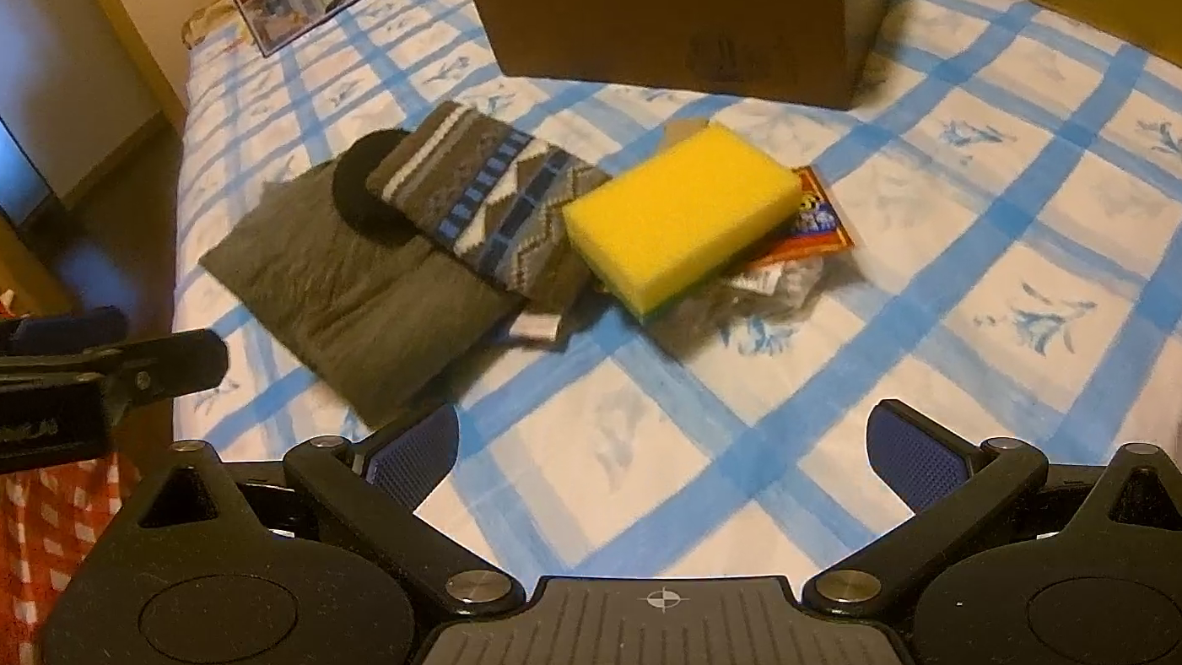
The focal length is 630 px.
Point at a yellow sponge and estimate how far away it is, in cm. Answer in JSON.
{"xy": [685, 212], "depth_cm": 32.2}
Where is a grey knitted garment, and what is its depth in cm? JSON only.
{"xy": [375, 318], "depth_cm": 31.4}
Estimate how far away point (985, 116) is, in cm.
41.5
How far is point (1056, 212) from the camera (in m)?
0.344
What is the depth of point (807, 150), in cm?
42.9
